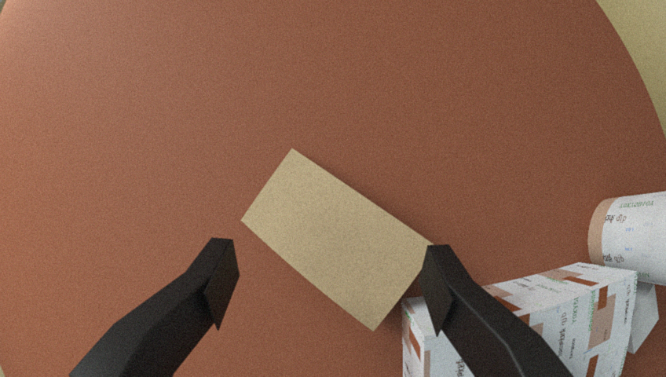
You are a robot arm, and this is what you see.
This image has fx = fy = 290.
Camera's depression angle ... 83 deg
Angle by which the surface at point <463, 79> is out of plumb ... 90 deg
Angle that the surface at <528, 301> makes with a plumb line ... 0 deg
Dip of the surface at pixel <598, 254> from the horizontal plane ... 90 deg
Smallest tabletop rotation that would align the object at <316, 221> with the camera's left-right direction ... 36 deg
